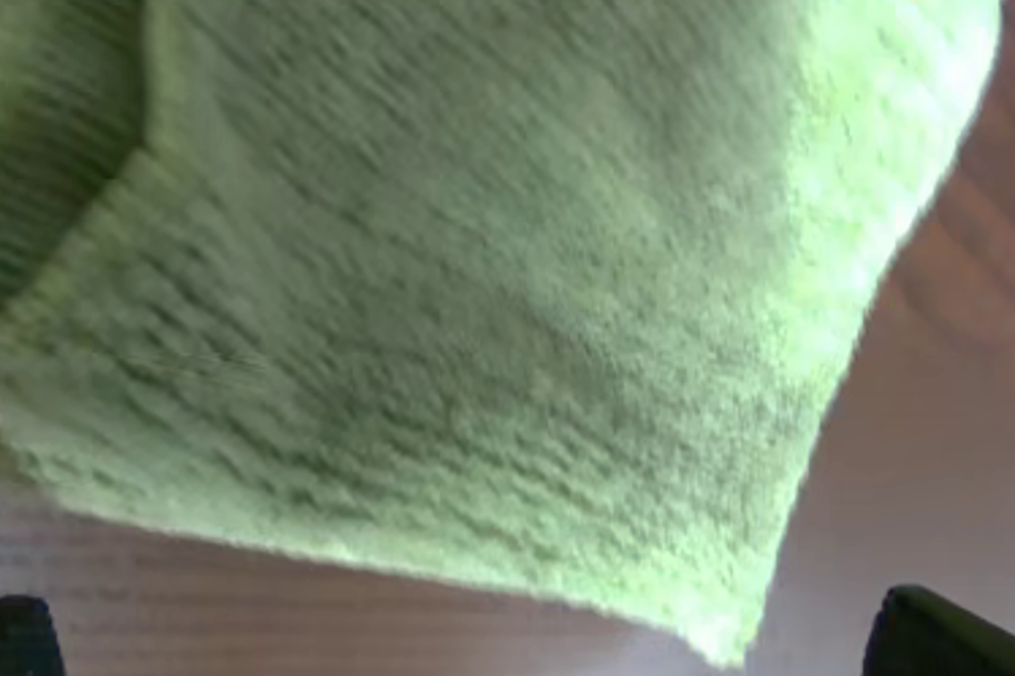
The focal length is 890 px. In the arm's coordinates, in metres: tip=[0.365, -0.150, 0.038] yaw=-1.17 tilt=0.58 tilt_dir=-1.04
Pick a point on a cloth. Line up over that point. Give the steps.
Cloth: pixel (443, 134)
Going straight down, the gripper lands at: (382, 572)
Gap right in the picture ≈ 0.020 m
Gap up in the picture ≈ 0.047 m
Picture right, in the arm's axes = (cos(yaw), sin(yaw)) = (cos(-1.17), sin(-1.17)) = (0.390, -0.921)
Picture up, in the arm's axes = (-sin(yaw), cos(yaw)) = (0.921, 0.390)
Move = gap right × picture right + gap up × picture up = 0.020 × (0.390, -0.921) + 0.047 × (0.921, 0.390) = (0.051, 0.000) m
Goal = tip + move = (0.365, -0.150) + (0.051, 0.000) = (0.416, -0.150) m
Distance to move = √(0.051² + 0.000²) = 0.051 m
Lined up already (within 0.02 m)? 0.051 ≥ 0.02, so no
